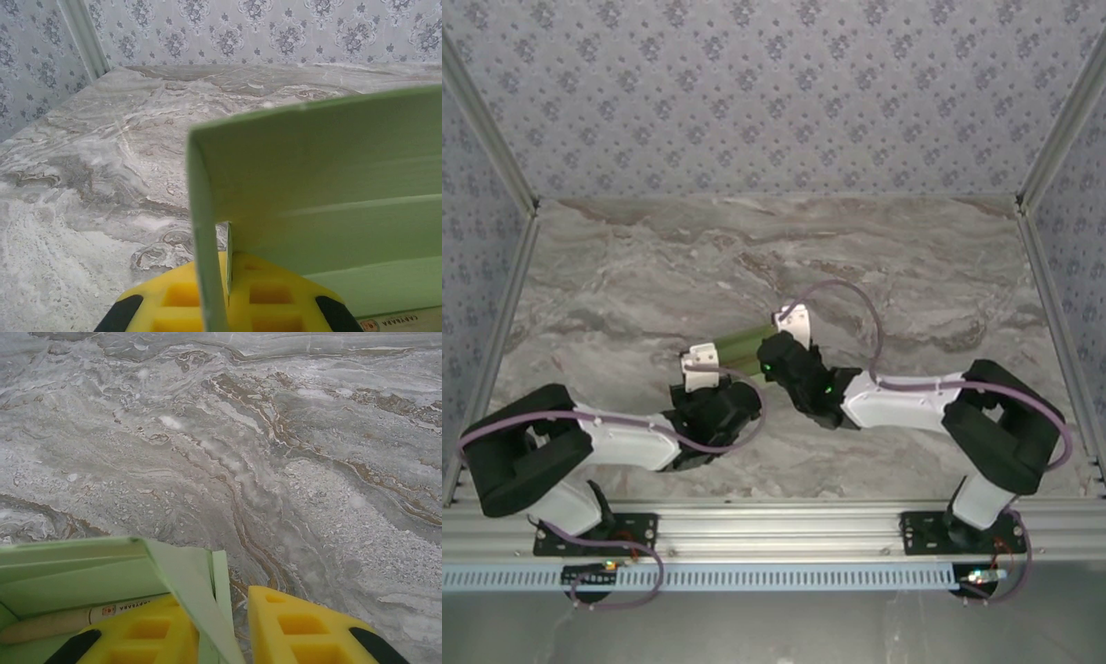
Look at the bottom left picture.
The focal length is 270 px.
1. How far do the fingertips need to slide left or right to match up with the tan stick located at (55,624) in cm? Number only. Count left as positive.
+9.4
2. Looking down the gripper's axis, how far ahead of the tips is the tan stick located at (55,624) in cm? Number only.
3.7
